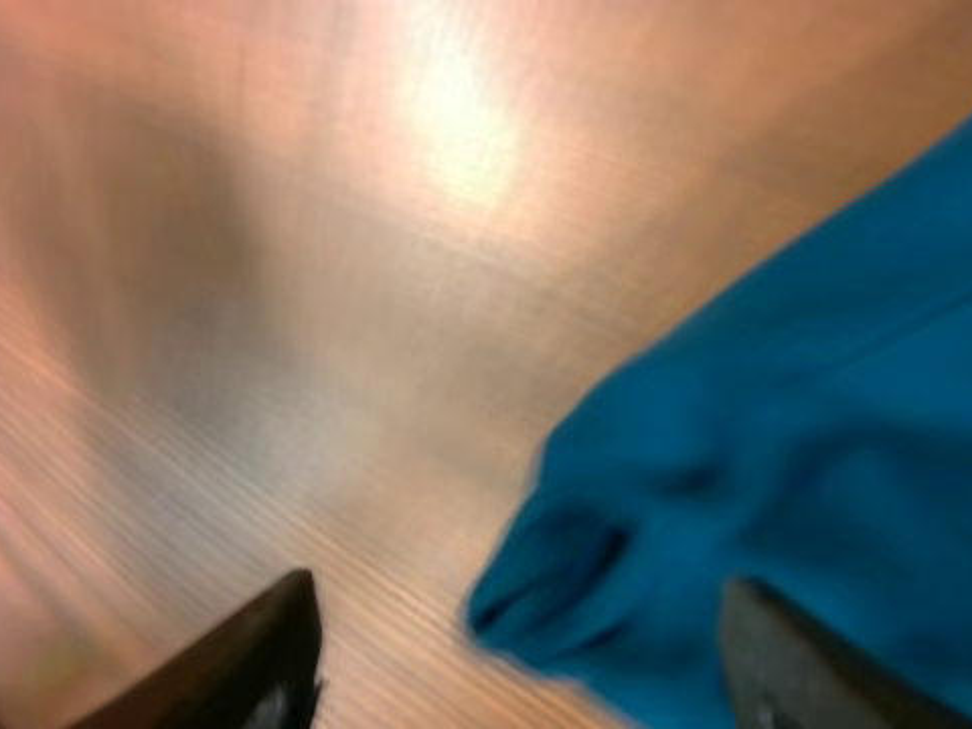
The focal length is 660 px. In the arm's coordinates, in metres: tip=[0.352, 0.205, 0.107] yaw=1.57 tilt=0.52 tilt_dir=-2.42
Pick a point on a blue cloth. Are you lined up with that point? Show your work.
Blue cloth: pixel (889, 442)
Where the gripper would land: (668, 460)
Gap right in the picture ≈ 0.059 m
Gap up in the picture ≈ 0.010 m
Picture right, in the arm's axes = (cos(yaw), sin(yaw)) = (cos(1.57), sin(1.57)) = (0.001, 1.000)
Picture up, in the arm's axes = (-sin(yaw), cos(yaw)) = (-1.000, 0.001)
Move = gap right × picture right + gap up × picture up = 0.059 × (0.001, 1.000) + 0.010 × (-1.000, 0.001) = (-0.010, 0.059) m
New position = tip + move = (0.352, 0.205) + (-0.010, 0.059) = (0.342, 0.264) m
Distance to move = √((-0.010)² + 0.059²) = 0.060 m
Lined up (within 0.02 m)? 0.060 ≥ 0.02, so no
